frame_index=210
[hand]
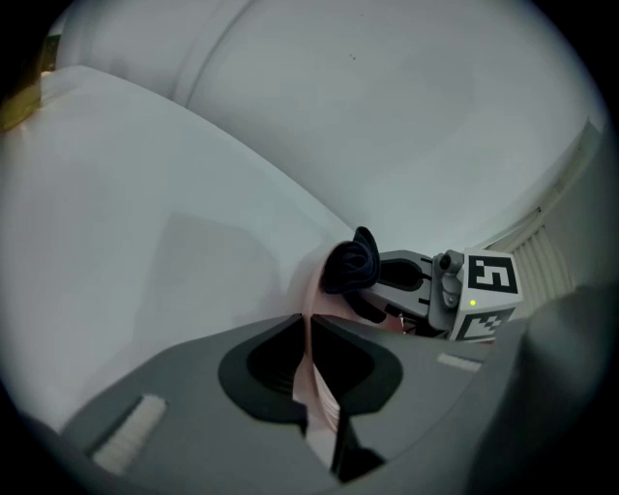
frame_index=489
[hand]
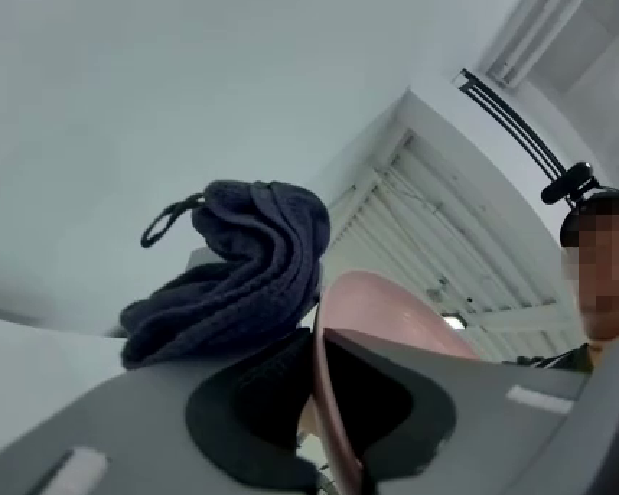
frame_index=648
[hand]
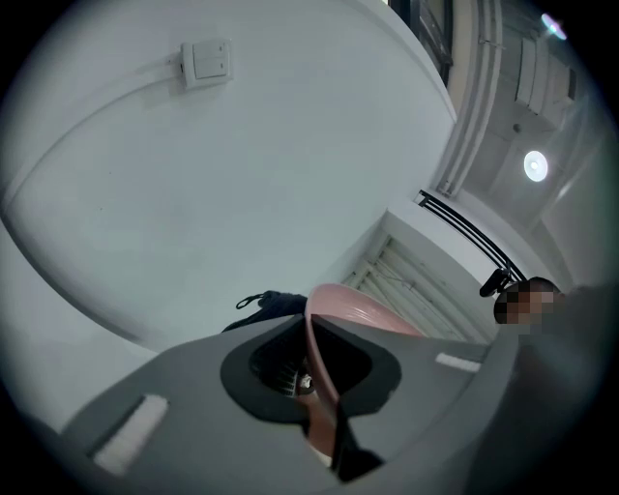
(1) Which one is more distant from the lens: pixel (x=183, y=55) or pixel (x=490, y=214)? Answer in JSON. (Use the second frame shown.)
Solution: {"answer": "pixel (x=490, y=214)"}
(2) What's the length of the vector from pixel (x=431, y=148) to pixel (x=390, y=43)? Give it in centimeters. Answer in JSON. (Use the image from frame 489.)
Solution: {"answer_cm": 103.5}
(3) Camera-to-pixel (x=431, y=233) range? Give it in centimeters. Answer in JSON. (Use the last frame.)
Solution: {"answer_cm": 100.8}
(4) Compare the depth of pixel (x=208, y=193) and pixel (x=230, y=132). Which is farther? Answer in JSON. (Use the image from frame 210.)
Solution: {"answer": "pixel (x=230, y=132)"}
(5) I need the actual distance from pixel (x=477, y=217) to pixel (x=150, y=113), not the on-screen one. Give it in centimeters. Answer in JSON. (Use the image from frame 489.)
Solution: {"answer_cm": 193.8}
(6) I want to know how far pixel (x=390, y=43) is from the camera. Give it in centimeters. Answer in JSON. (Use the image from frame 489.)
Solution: {"answer_cm": 53.1}
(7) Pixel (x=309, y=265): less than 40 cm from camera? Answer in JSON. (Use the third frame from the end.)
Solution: {"answer": true}
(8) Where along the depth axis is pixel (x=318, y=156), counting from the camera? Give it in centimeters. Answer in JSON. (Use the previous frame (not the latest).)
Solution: {"answer_cm": 87.6}
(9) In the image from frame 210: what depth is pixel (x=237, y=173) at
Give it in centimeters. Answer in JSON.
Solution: {"answer_cm": 16.0}
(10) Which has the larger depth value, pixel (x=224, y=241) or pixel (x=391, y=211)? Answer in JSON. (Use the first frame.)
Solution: {"answer": "pixel (x=391, y=211)"}
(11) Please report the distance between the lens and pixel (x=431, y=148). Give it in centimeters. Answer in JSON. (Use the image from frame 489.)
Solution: {"answer_cm": 136.3}
